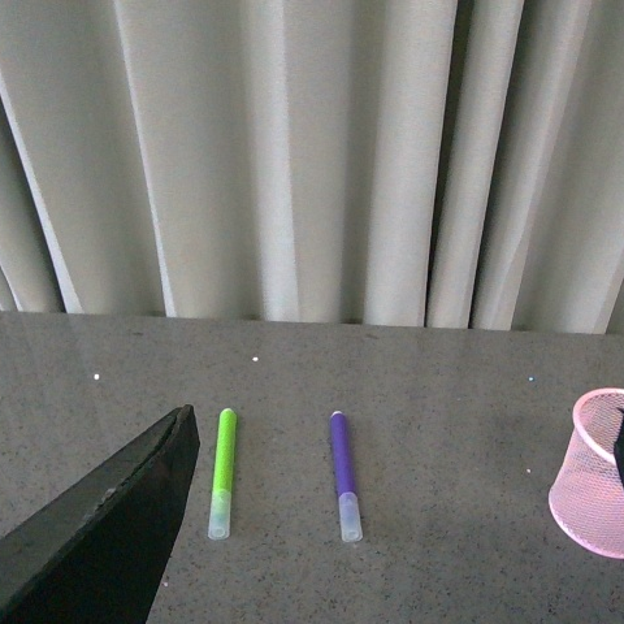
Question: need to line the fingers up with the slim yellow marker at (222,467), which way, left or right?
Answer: Relative to the end effector, the slim yellow marker at (222,467) falls on the left.

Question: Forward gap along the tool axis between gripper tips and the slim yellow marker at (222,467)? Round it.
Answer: Along where the gripper points, the separation between its tips and the slim yellow marker at (222,467) is 24 cm.

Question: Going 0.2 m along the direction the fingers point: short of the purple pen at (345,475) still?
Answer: yes

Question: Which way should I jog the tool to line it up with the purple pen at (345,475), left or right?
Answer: To grasp the purple pen at (345,475), the jaws have to slide left.

